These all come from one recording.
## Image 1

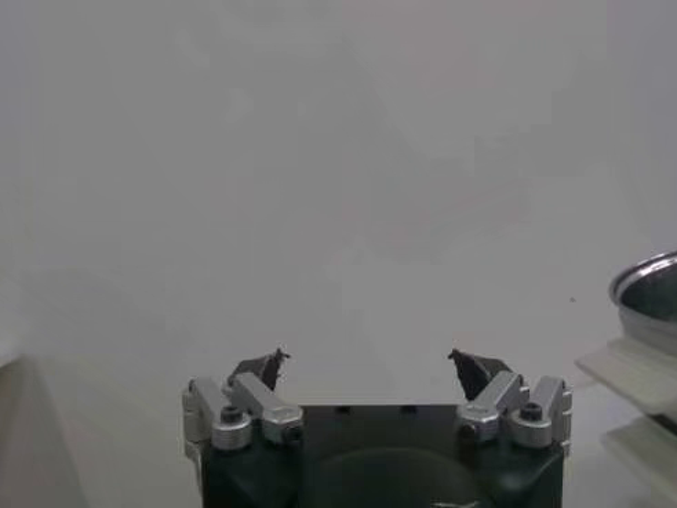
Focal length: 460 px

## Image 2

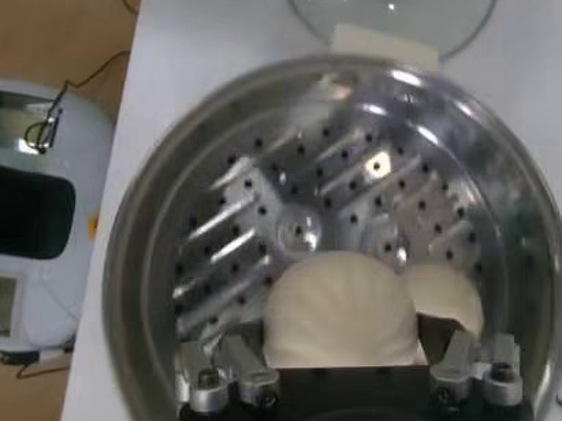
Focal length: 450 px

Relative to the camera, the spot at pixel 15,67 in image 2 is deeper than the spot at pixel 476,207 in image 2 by 97 cm.
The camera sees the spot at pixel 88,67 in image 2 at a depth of 132 cm.
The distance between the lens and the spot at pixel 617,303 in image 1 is 32 cm.
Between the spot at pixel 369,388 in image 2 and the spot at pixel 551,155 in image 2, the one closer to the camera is the spot at pixel 369,388 in image 2.
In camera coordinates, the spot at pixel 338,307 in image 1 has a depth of 62 cm.
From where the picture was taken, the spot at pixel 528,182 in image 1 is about 61 cm away.
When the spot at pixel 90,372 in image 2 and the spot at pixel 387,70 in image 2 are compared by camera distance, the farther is the spot at pixel 90,372 in image 2.
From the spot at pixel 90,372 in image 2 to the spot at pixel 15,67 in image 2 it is 113 cm.
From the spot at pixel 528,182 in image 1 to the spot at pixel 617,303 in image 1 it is 33 cm.
